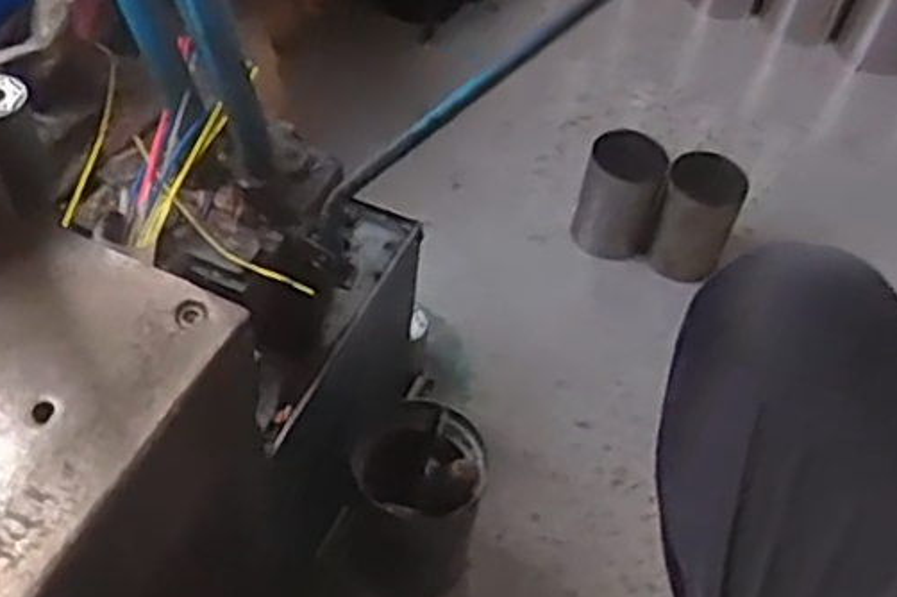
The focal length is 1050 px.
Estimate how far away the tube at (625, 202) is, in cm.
124.8
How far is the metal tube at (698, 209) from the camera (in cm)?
120.6
